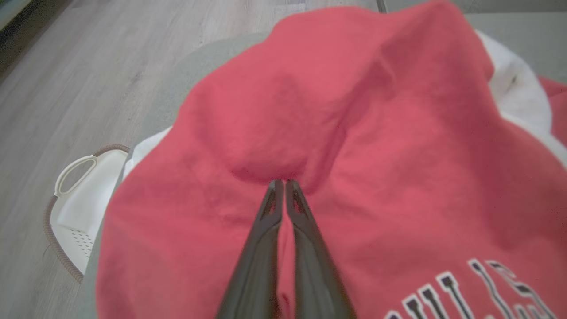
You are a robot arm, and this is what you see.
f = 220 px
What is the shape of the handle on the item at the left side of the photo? The handle is a curved loop.
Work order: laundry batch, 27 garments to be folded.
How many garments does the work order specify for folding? The work order specifies 27 garments.
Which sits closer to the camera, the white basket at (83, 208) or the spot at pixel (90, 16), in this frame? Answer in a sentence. Of the white basket at (83, 208) and the spot at pixel (90, 16), the one in front from the camera's view is the white basket at (83, 208).
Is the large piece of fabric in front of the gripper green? No, it is red.
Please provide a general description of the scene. A rumpled red fabric with white and dark markings lies over a grey surface, with some white material showing beneath it. A white, perforated item with a handle is on the wood-look floor to the left, and two dark gripper fingers extend from the bottom edge.
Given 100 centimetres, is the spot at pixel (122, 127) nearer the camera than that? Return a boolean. True
